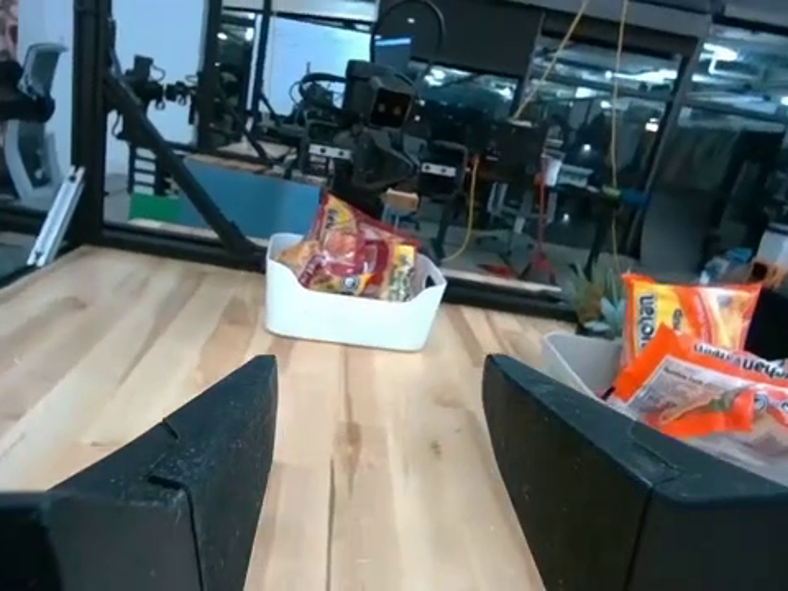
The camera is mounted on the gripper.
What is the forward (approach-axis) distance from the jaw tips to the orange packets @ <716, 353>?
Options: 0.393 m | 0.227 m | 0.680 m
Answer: 0.227 m
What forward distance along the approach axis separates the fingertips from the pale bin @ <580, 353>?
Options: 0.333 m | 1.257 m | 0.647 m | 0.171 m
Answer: 0.333 m
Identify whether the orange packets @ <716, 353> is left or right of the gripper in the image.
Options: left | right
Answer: right
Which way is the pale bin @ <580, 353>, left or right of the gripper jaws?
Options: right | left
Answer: right
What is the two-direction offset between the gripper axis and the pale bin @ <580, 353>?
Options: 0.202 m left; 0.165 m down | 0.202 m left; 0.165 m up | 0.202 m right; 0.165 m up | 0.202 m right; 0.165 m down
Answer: 0.202 m right; 0.165 m down
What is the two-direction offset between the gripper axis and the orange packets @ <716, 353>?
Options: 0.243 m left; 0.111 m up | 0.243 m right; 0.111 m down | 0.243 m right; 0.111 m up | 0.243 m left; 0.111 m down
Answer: 0.243 m right; 0.111 m down
